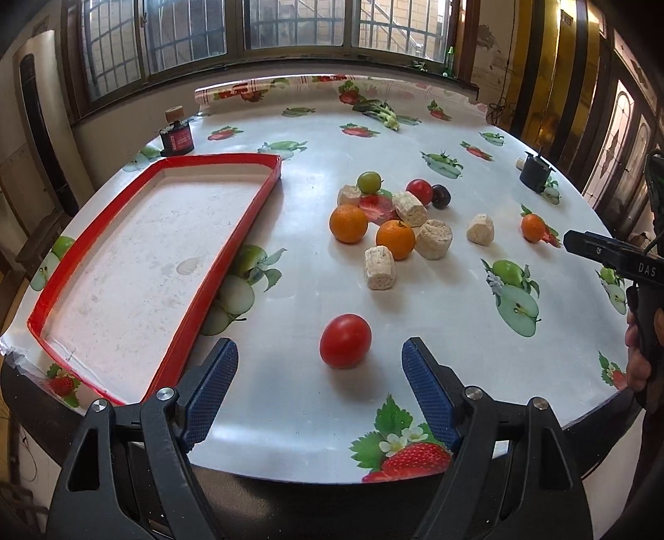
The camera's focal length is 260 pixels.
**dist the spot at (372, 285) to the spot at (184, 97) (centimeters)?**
about 161 centimetres

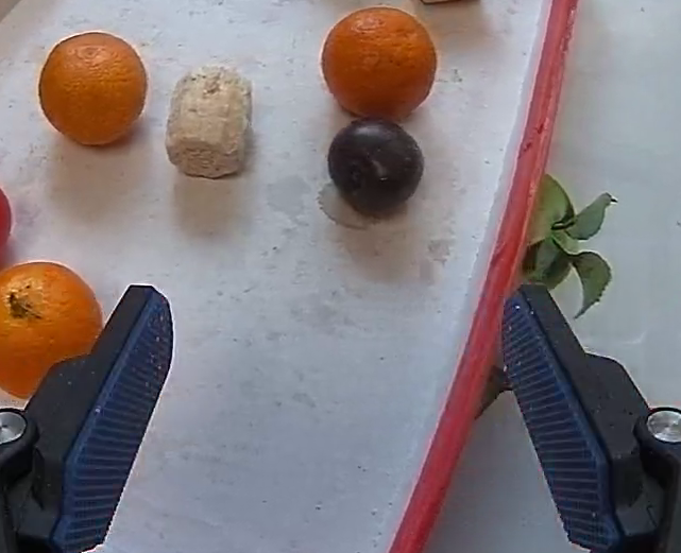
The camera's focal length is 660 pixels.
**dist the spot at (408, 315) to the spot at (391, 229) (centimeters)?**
about 3 centimetres

